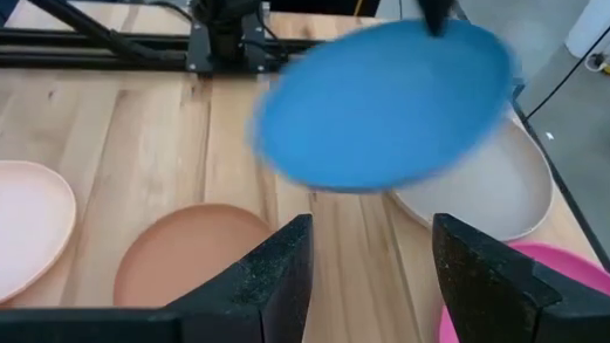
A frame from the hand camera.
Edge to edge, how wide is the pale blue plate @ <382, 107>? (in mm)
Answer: roughly 199 mm
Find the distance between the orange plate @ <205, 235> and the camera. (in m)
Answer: I'd estimate 0.466 m.
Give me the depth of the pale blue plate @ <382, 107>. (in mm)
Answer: The camera is 317 mm from the pale blue plate @ <382, 107>.
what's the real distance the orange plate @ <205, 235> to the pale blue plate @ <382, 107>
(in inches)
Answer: Just about 11.2 in.
